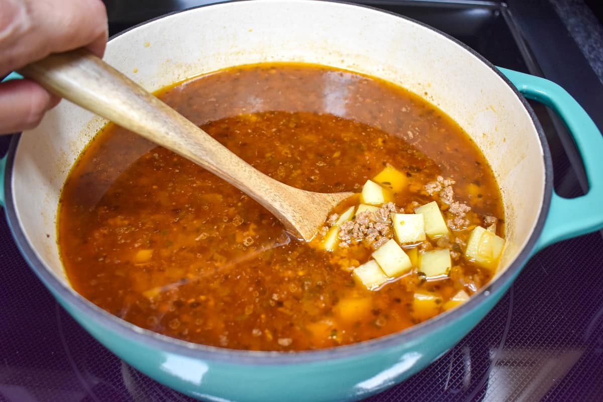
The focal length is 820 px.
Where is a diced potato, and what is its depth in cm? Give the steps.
Location: (484, 247)
Endpoints: (474, 229), (495, 268)
Span in the image = sqrt((495 - 474)^2 + (268 - 229)^2) = 44 px
Real span: about 2.4 cm
Distance from the camera = focal length * real span / span in the image = 820 * 2.4 / 44 = 44.7 cm
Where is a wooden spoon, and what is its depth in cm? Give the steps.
Location: (175, 133)
Endpoints: (45, 59), (322, 220)
Span in the image = sqrt((322 - 45)^2 + (220 - 59)^2) = 320 px
Real span: about 15.7 cm
Distance from the camera = focal length * real span / span in the image = 820 * 15.7 / 320 = 40.2 cm
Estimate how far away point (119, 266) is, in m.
0.438
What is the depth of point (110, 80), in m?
0.381
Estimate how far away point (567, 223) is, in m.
0.387
